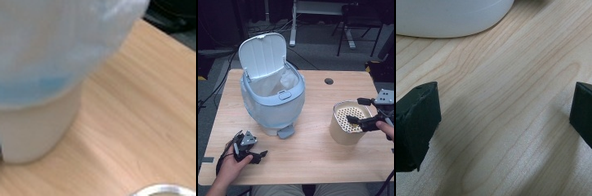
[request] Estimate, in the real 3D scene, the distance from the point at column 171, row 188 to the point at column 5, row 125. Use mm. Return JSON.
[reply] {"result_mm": 168}
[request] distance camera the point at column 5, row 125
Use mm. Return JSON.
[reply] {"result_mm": 326}
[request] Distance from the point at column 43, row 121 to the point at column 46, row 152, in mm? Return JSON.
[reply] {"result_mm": 66}
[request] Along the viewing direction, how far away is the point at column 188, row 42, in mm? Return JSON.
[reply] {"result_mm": 1872}
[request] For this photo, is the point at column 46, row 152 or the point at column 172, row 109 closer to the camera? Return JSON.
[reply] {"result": "point at column 46, row 152"}
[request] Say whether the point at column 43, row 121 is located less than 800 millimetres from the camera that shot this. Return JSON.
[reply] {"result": true}
